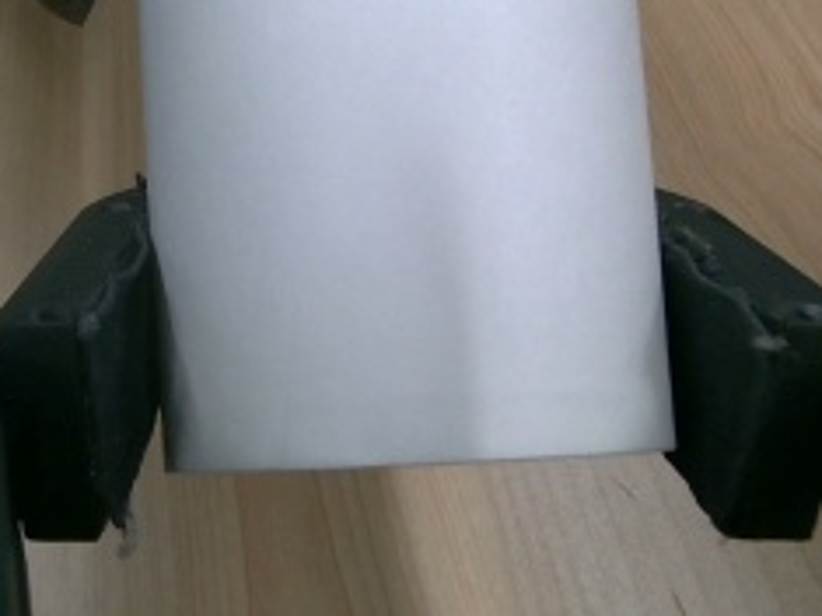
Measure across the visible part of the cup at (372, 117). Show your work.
Real size ≈ 5.3 cm
Endpoints: (148, 129), (644, 103)
Apparent size = sqrt((644 - 148)^2 + (129 - 103)^2) = 497 px
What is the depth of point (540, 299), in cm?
7.3
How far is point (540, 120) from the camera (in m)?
0.075
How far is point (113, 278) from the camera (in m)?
0.073
